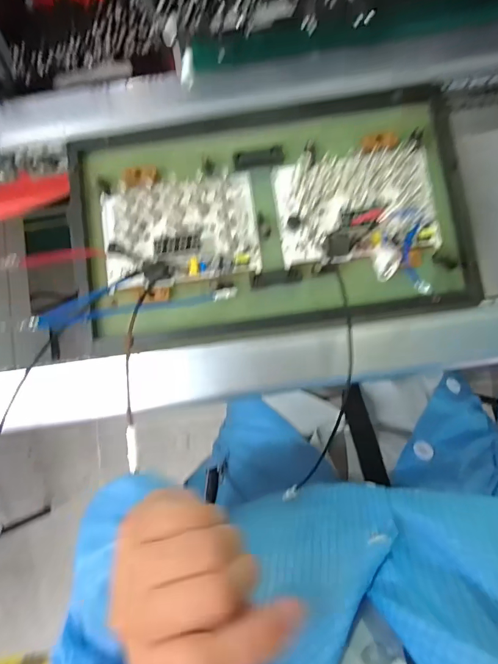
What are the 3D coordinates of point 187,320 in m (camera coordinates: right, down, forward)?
(-0.054, -0.010, 0.325)

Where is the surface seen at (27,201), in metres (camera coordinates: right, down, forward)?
(-0.284, -0.167, 0.476)

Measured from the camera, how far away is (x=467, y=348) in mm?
397

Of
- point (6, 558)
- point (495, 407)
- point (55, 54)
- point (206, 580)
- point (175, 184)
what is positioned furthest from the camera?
point (6, 558)

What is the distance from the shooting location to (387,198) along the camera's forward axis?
33.5 centimetres

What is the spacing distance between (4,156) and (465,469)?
22.15 inches

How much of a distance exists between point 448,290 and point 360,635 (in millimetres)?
263

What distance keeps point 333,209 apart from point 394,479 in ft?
0.890

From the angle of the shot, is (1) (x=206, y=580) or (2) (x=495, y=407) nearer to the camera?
(1) (x=206, y=580)

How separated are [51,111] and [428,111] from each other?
361mm

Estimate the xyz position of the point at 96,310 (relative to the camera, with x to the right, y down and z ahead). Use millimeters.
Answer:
(-133, -18, 324)

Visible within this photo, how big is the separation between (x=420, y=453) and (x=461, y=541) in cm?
15.9

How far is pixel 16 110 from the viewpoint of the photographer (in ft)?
1.174

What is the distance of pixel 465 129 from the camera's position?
0.452m

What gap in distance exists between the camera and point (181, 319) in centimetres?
32.2

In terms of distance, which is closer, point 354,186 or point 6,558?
point 354,186

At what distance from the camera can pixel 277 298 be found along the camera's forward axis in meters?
0.329

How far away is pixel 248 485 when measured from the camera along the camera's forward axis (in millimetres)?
419

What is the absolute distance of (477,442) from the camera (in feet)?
1.416

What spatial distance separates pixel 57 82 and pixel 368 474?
50.1 cm

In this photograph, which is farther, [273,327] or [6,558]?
[6,558]

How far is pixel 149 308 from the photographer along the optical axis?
31.2cm

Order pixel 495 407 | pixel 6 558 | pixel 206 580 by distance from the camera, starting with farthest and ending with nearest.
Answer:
1. pixel 6 558
2. pixel 495 407
3. pixel 206 580
